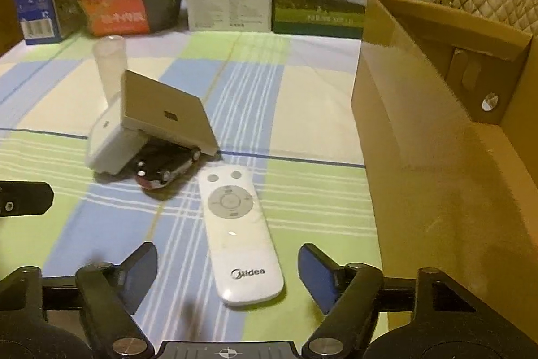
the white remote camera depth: 0.202 m.
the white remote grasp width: 0.040 m.
